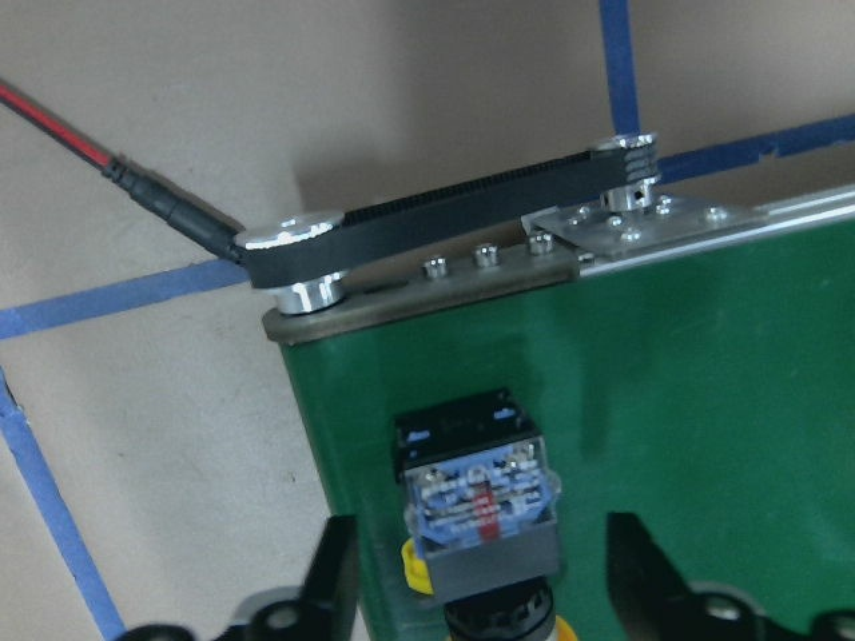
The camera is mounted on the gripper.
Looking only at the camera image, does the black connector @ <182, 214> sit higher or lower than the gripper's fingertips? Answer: higher
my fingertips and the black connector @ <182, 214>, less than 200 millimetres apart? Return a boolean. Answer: true
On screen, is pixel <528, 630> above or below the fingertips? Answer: below
